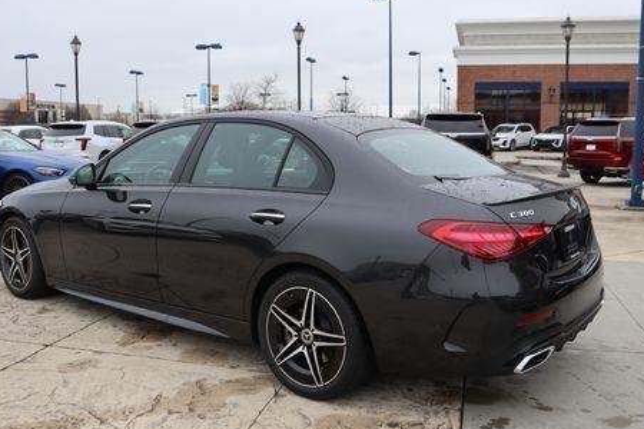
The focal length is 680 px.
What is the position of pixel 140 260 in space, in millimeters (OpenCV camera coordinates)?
(-1193, 306, 4473)

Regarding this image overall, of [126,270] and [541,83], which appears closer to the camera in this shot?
[126,270]

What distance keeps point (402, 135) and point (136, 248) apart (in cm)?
190

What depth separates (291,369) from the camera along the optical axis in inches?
149

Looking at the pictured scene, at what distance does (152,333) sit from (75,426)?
57.4 inches

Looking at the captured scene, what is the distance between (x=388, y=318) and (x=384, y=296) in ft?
0.37

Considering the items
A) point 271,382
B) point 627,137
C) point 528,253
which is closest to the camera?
point 528,253

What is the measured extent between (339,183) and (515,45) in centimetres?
4447

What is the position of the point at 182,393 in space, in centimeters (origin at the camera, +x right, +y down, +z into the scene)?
(-79, 101, 383)

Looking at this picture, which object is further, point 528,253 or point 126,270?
point 126,270

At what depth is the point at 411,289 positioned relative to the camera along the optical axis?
3.25 meters

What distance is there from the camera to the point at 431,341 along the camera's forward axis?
3265mm

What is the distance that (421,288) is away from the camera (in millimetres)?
3231

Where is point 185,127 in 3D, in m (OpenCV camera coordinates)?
(-0.93, -0.59, 4.60)

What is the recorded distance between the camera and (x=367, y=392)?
12.5ft

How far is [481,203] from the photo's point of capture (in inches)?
131

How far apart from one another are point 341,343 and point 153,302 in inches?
60.4

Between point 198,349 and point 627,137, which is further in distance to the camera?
point 627,137

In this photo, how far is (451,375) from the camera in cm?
332

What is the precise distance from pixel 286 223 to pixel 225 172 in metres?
0.76

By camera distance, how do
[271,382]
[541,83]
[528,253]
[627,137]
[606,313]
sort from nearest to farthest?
1. [528,253]
2. [271,382]
3. [606,313]
4. [627,137]
5. [541,83]

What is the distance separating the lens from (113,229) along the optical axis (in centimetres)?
466

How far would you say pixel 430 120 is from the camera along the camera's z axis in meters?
17.2
